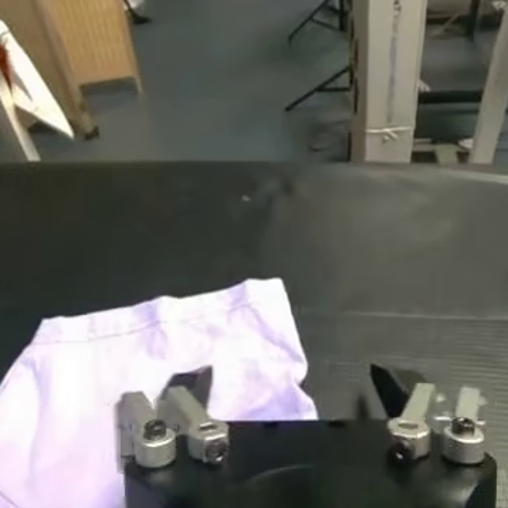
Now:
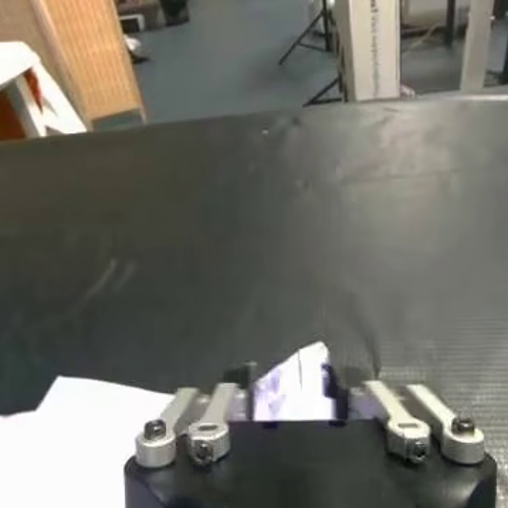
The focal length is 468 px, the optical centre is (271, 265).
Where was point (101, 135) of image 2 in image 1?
[40, 171]
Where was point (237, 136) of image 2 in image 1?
[209, 202]
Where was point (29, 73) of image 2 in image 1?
out of view
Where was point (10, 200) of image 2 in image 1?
out of view
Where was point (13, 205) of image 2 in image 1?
out of view
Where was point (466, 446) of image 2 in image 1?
on the gripper
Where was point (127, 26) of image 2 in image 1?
out of view
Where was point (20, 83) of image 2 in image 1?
out of view
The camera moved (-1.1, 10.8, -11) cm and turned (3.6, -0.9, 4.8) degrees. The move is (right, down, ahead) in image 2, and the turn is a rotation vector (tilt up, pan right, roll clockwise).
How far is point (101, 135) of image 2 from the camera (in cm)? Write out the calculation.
In image 1: (40, 171)
Lens distortion: small
Corrected for the turn = (40, 171) rotated by (-3.6, 0.9, -4.8) degrees = (45, 221)
Parallax in y = 221 − 135 = 86 px
Pixels from centre = 221 − 265 = -44 px
Depth = (focal length × move down − pixels from centre × move ahead) / parallax = (468 × 10.8 − (-44) × (-11)) / 86 = (5054.4 − 484) / 86 = 4570.4 / 86 = 53.1 cm
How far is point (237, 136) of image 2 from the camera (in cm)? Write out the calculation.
In image 1: (209, 202)
Lens distortion: small
Corrected for the turn = (209, 202) rotated by (-3.6, 0.9, -4.8) degrees = (213, 237)
Parallax in y = 237 − 136 = 101 px
Pixels from centre = 237 − 265 = -28 px
Depth = (focal length × move down − pixels from centre × move ahead) / parallax = (468 × 10.8 − (-28) × (-11)) / 101 = (5054.4 − 308) / 101 = 4746.4 / 101 = 47.0 cm
